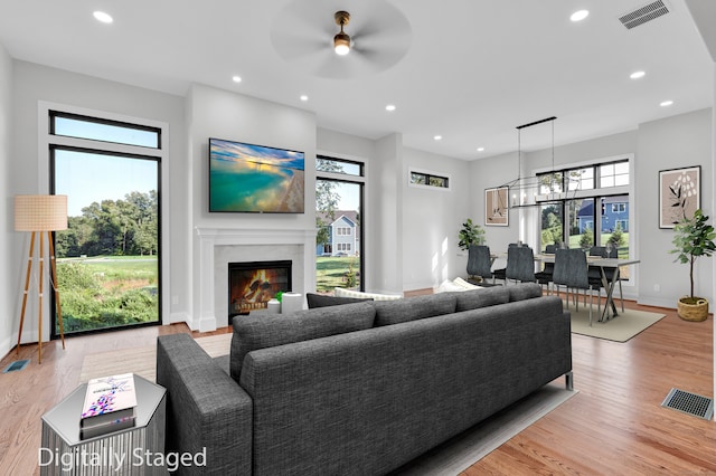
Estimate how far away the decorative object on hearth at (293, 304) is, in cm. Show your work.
Edges: (280, 303), (303, 303)
True size ≈ 18.9 cm
Size in pixels = 303 - 280 = 23 px
Focal length ≈ 340 px
Distance from the camera = focal length · true size / size in pixels = 340 · 18.9 / 23 = 279.4 cm
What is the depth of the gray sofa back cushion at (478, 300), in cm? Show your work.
Edges: (456, 302), (509, 293)
True size ≈ 34.9 cm
Size in pixels = √((509 - 456)² + (302 - 293)²) = 54 px
Distance from the camera = focal length · true size / size in pixels = 340 · 34.9 / 54 = 219.7 cm
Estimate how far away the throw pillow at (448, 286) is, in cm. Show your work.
Edges: (435, 290), (466, 288)
True size ≈ 23.3 cm
Size in pixels = √((466 - 435)² + (290 - 288)²) = 31 px
Distance from the camera = focal length · true size / size in pixels = 340 · 23.3 / 31 = 255.5 cm
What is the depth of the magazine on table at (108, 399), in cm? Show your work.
Edges: (82, 408), (136, 398)
True size ≈ 19.0 cm
Size in pixels = √((136 - 82)² + (408 - 398)²) = 55 px
Distance from the camera = focal length · true size / size in pixels = 340 · 19.0 / 55 = 117.5 cm
